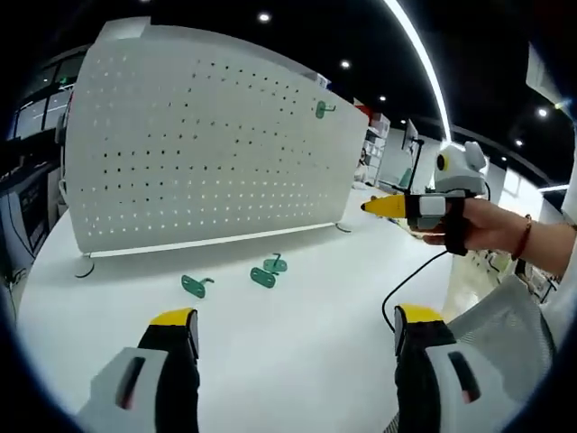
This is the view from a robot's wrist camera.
the spot at pixel 286,221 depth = 47.4 cm
the white perforated mounting plate at 207,153 camera range = 28.4 cm
range offset the spot at pixel 429,162 behind the spot at pixel 273,147 = 394.8 cm
the spot at pixel 307,188 camera range = 47.1 cm
